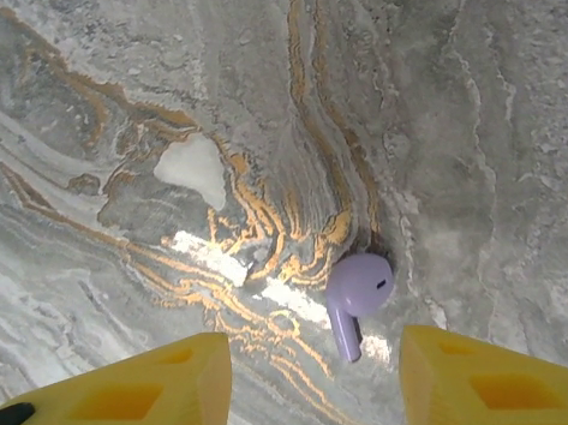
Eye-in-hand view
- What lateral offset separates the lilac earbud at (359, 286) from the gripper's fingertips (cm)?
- 1.2 cm right
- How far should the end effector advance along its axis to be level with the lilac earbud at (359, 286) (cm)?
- roughly 2.8 cm
